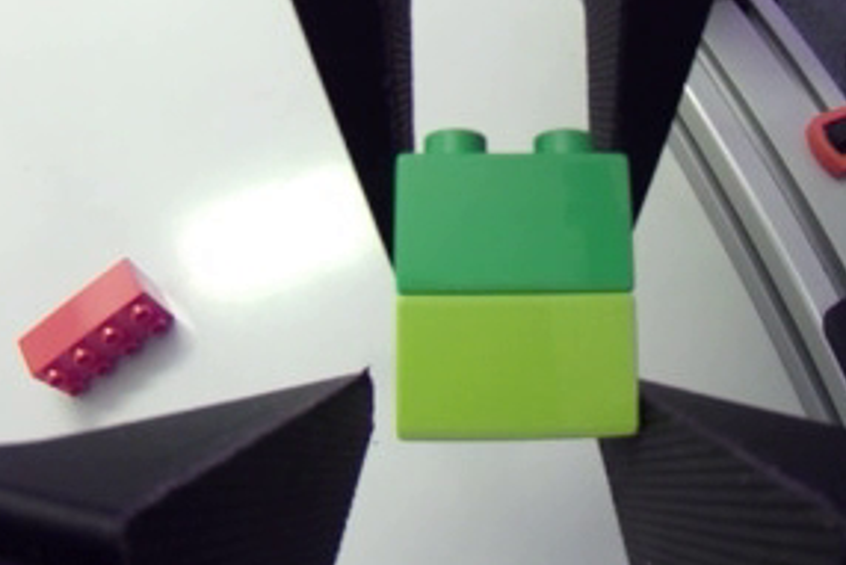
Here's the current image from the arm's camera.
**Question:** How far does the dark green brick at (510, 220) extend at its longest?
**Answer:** 3.1 centimetres

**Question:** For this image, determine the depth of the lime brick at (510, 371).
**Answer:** 8.7 centimetres

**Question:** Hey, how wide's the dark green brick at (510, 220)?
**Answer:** 1.8 centimetres

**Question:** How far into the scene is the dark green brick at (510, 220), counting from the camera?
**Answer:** 8.9 centimetres

